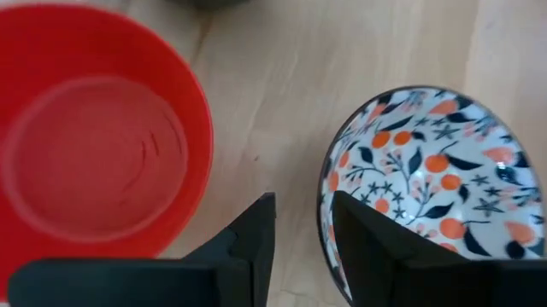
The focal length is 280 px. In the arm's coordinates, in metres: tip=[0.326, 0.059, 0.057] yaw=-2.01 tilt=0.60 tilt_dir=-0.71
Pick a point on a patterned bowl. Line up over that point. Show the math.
Patterned bowl: pixel (426, 158)
Spot straight below the gripper: (274, 207)
Gap right in the picture: about 0.089 m
Gap up in the picture: about 0.031 m
Picture right, in the arm's axes = (cos(yaw), sin(yaw)) = (cos(-2.01), sin(-2.01)) = (-0.425, -0.905)
Picture up, in the arm's axes = (-sin(yaw), cos(yaw)) = (0.905, -0.425)
Move = gap right * picture right + gap up * picture up = 0.089 * (-0.425, -0.905) + 0.031 * (0.905, -0.425) = (-0.010, -0.094) m
New position = tip + move = (0.326, 0.059) + (-0.010, -0.094) = (0.316, -0.035) m
Length of the move = sqrt((-0.010)^2 + (-0.094)^2) = 0.095 m
Already lined up (within 0.02 m)? 0.095 >= 0.02, so no
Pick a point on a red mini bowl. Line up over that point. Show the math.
Red mini bowl: pixel (107, 127)
Spot straight below the gripper: (274, 207)
Gap right in the picture: about -0.096 m
Gap up in the picture: about 0.043 m
Picture right, in the arm's axes = (cos(yaw), sin(yaw)) = (cos(-2.01), sin(-2.01)) = (-0.425, -0.905)
Picture up, in the arm's axes = (-sin(yaw), cos(yaw)) = (0.905, -0.425)
Move = gap right * picture right + gap up * picture up = -0.096 * (-0.425, -0.905) + 0.043 * (0.905, -0.425) = (0.080, 0.069) m
New position = tip + move = (0.326, 0.059) + (0.080, 0.069) = (0.406, 0.128) m
Length of the move = sqrt(0.080^2 + 0.069^2) = 0.106 m
Already lined up (within 0.02 m)? 0.106 >= 0.02, so no
